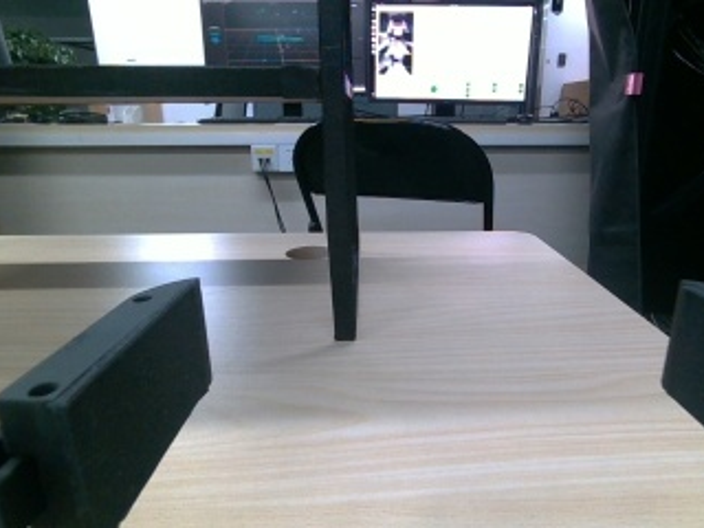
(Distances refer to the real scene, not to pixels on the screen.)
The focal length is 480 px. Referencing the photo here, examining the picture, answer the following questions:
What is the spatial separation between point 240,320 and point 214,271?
12.4 cm

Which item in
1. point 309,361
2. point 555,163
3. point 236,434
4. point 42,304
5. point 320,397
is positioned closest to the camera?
point 236,434

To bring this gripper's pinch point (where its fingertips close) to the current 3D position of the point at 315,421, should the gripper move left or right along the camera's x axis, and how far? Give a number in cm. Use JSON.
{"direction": "left", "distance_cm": 3.5}

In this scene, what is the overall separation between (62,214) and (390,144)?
120.7 centimetres

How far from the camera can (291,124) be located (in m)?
1.581

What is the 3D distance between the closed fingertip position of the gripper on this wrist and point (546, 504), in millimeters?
117

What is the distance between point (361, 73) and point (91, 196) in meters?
1.022

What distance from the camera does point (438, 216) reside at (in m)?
1.516

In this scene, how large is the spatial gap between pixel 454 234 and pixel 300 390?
0.362 metres

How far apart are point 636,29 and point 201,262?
1202 mm

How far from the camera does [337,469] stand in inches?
7.75

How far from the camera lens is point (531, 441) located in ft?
0.683

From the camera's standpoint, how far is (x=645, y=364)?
0.269 metres

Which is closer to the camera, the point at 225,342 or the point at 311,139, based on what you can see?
the point at 225,342

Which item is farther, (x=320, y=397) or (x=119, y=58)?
(x=119, y=58)

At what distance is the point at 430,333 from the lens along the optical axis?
1.042 ft

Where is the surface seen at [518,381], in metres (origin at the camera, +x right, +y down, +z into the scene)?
(0.092, 0.065, 0.257)

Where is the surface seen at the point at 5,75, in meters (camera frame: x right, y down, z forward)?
(-0.193, -0.105, 0.282)

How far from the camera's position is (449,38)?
5.569 ft

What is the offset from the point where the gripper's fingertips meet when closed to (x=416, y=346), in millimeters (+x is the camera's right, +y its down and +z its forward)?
(24, 44, 188)

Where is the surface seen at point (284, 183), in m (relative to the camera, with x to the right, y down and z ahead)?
(-0.215, -0.261, 1.582)

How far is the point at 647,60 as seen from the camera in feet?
3.698

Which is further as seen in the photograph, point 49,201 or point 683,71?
point 49,201

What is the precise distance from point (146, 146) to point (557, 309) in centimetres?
150.4

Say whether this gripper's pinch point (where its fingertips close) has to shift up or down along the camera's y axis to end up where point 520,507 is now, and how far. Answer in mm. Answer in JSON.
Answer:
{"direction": "down", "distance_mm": 82}

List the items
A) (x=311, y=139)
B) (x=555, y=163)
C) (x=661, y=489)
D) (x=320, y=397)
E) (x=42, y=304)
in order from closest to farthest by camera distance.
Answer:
(x=661, y=489), (x=320, y=397), (x=42, y=304), (x=311, y=139), (x=555, y=163)

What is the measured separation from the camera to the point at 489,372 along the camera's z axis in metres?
0.266
